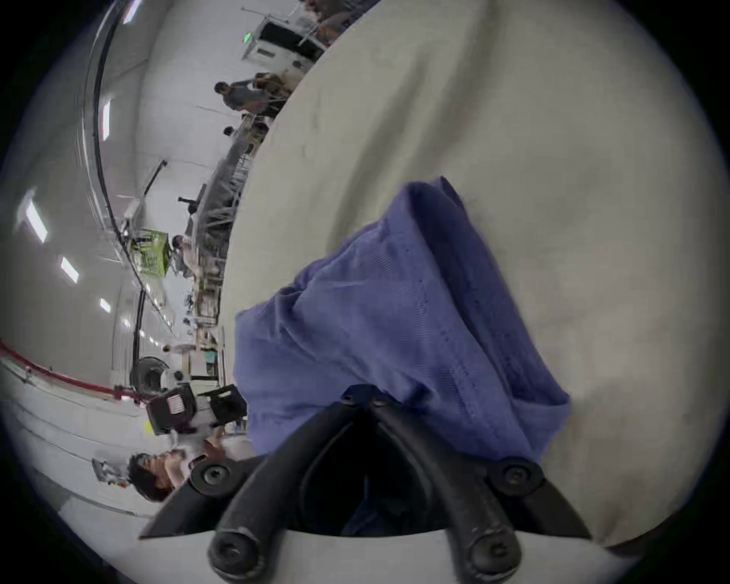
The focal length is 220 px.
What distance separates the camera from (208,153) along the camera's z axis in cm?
531.0

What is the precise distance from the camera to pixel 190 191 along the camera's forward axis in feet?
21.571

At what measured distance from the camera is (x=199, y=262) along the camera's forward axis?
2082 mm

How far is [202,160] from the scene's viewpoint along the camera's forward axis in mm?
5484

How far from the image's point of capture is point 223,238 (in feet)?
7.241

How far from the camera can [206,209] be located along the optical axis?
1.103 m

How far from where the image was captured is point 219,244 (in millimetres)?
2198

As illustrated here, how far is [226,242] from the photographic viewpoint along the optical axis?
7.197 ft
